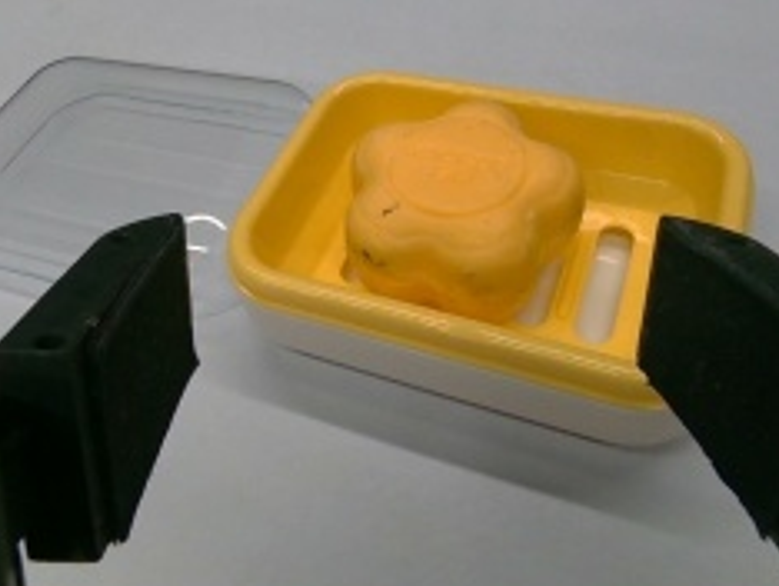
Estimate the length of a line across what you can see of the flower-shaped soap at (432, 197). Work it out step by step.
Actual size ≈ 5.9 cm
Edges: (355, 178), (571, 232)
Size in the image = √((571 - 355)² + (232 - 178)²) = 223 px
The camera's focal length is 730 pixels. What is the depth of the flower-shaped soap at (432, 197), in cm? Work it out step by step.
Depth = focal length · actual size / size in the image = 730 · 5.9 / 223 = 19.3 cm
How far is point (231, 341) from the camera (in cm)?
22.0
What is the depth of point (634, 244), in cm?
21.2
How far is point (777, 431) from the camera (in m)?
0.074
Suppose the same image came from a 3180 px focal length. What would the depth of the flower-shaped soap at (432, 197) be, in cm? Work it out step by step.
Depth = focal length · actual size / size in the image = 3180 · 5.9 / 223 = 84.1 cm
